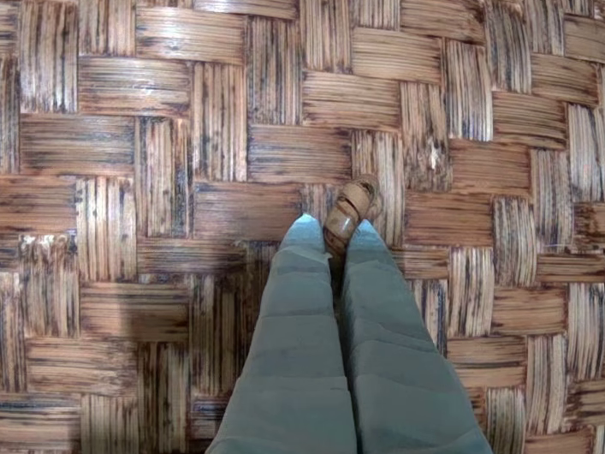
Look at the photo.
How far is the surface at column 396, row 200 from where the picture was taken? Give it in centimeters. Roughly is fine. Approximately 15 cm.
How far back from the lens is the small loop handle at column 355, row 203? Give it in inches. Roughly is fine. Estimated at 6 in.
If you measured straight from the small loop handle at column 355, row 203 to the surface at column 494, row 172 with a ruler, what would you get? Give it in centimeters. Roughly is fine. Approximately 4 cm.
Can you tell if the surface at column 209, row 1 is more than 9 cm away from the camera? yes
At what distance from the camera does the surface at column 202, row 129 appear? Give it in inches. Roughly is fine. The depth is 5 in.
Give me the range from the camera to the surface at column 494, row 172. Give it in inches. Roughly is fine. Maybe 6 in.
